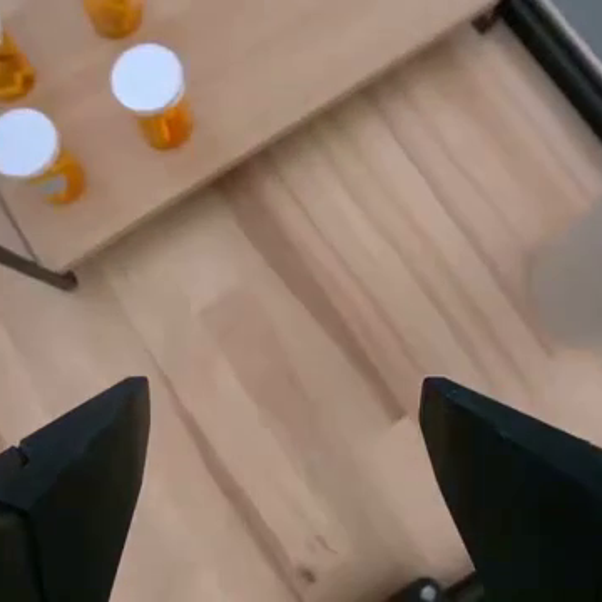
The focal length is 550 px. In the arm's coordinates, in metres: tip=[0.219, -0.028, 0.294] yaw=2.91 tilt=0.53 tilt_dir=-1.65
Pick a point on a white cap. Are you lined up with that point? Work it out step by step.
White cap: pixel (149, 72)
Where the gripper would land: (291, 395)
Error right in the picture ~ -0.084 m
Error up in the picture ~ 0.197 m
Picture right, in the arm's axes = (cos(yaw), sin(yaw)) = (cos(2.91), sin(2.91)) = (-0.973, 0.230)
Picture up, in the arm's axes = (-sin(yaw), cos(yaw)) = (-0.230, -0.973)
Move = error right * picture right + error up * picture up = -0.084 * (-0.973, 0.230) + 0.197 * (-0.230, -0.973) = (0.036, -0.211) m
Goal = tip + move = (0.219, -0.028) + (0.036, -0.211) = (0.255, -0.239) m
Distance to move = sqrt(0.036**2 + (-0.211)**2) = 0.214 m
Lined up (within 0.02 m)? 0.214 >= 0.02, so no
